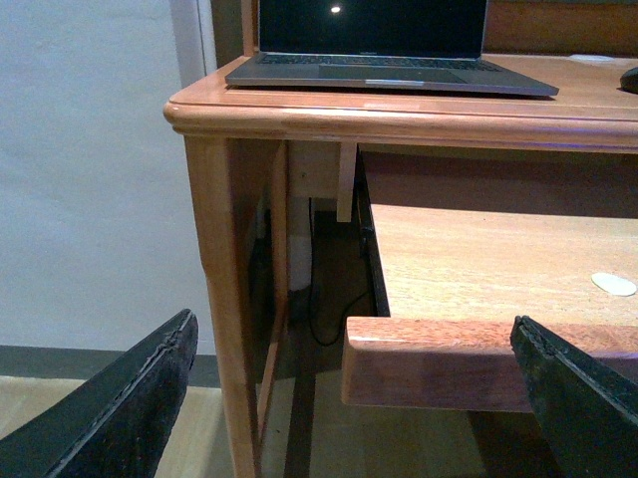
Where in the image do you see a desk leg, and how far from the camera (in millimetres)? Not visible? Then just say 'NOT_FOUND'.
(225, 299), 420 mm
